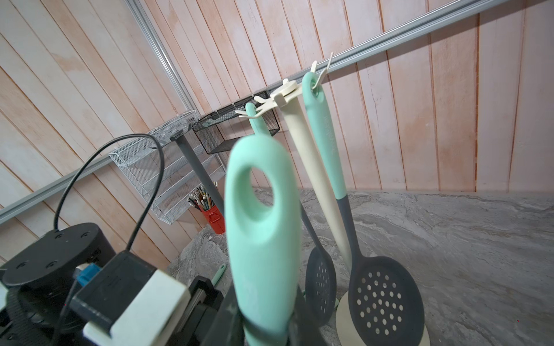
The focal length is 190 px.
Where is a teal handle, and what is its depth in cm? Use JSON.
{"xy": [318, 112], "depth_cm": 15.6}
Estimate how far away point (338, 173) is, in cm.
18.4
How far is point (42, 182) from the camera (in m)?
0.581
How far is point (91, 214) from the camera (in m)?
0.657
